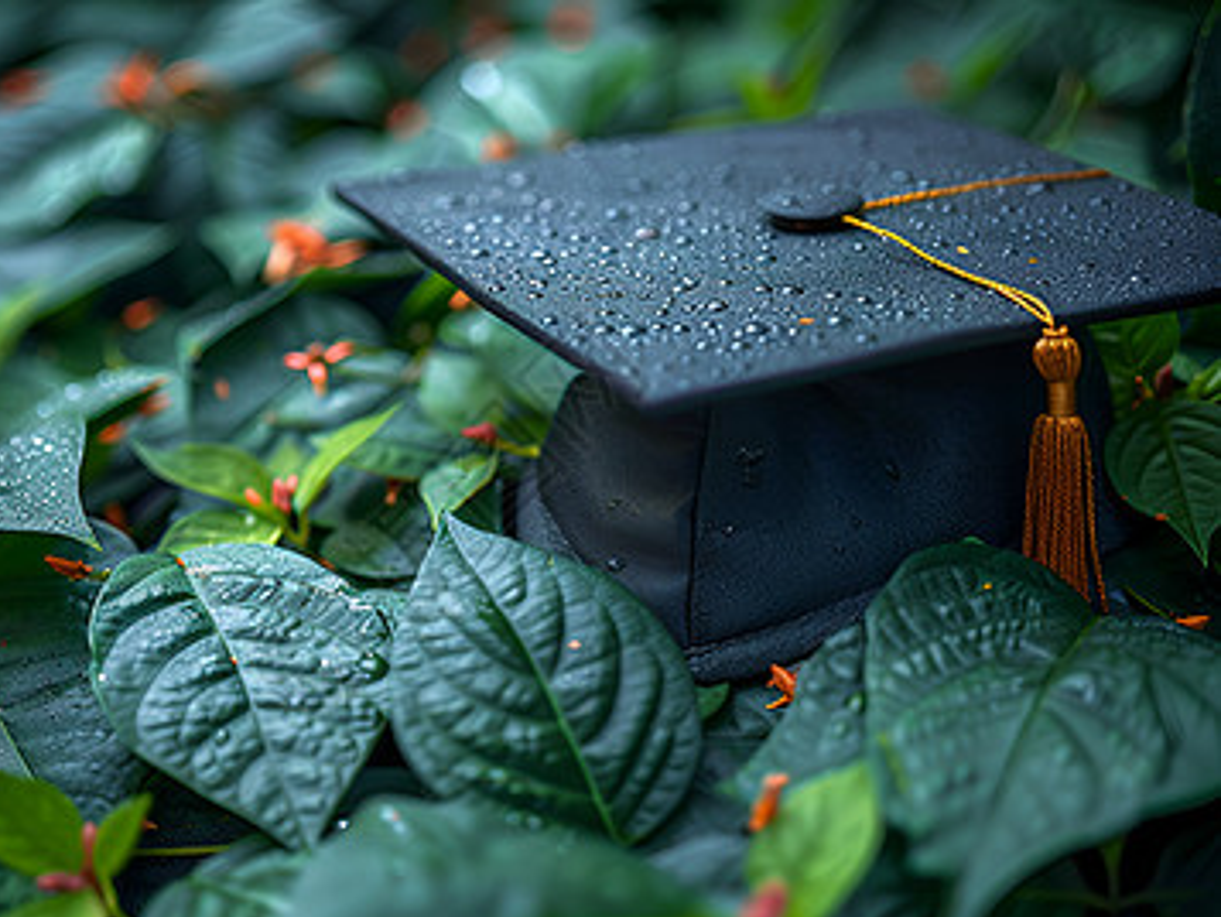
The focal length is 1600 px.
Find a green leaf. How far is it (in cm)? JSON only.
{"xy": [542, 689], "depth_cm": 43.6}
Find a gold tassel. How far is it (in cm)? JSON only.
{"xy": [1061, 473], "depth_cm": 46.7}
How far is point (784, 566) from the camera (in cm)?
47.9
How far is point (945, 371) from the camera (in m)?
0.493
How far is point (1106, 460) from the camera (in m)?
0.510
